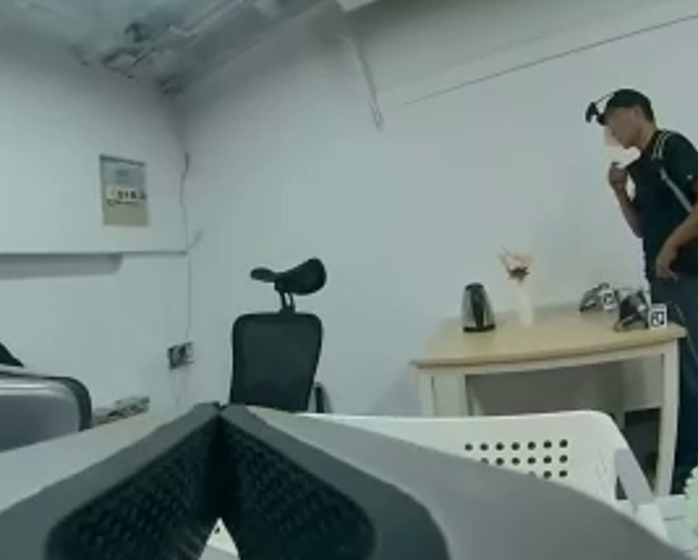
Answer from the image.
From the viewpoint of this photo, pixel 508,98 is 238.7 centimeters away.
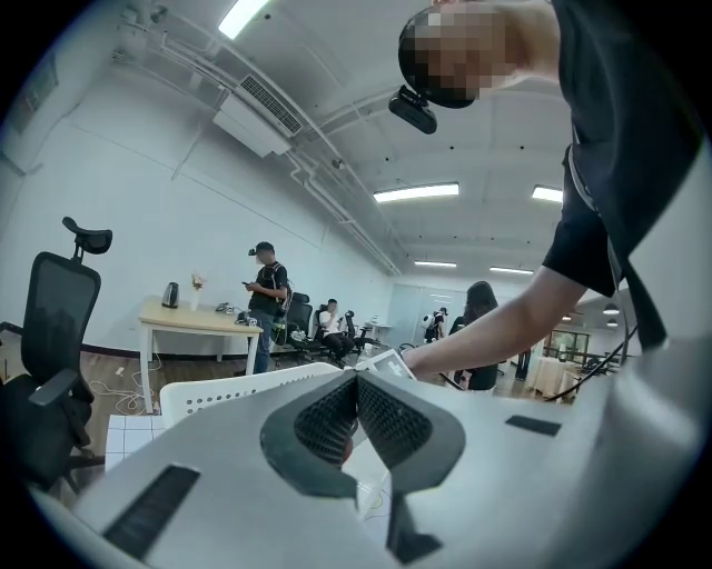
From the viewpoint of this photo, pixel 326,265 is 364.7 centimeters away.
